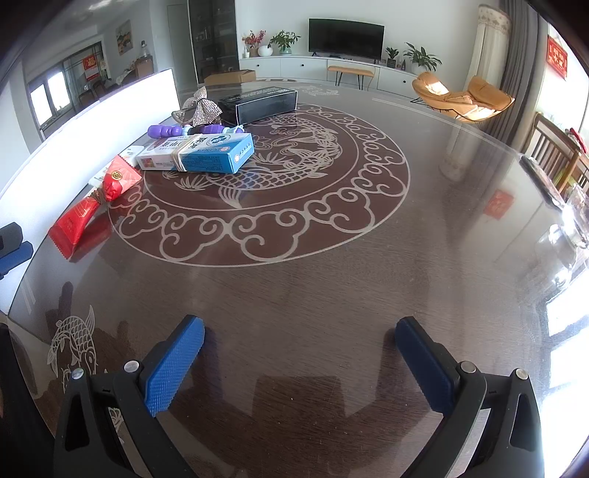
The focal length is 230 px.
Figure out whether the surface at column 354, row 238 or the surface at column 169, row 185 is nearer the camera.
The surface at column 354, row 238.
Is the camera more than 60mm away from the surface at column 123, row 279? Answer yes or no.
Yes.
The surface at column 257, row 128 — depth? Use mm. A rough figure will do.
250mm.
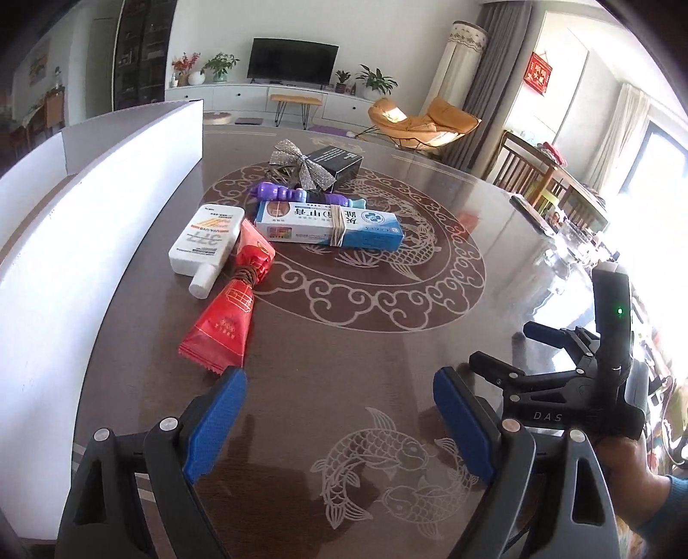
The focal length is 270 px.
Figure out whether the surface at column 423, row 88 or the surface at column 386, row 198 is nearer the camera.
The surface at column 386, row 198.
Is the camera more than 400mm away from the surface at column 179, row 304? Answer yes or no.
No.
The surface at column 529, row 259 — depth? Use mm. A rough figure will do.
367mm.
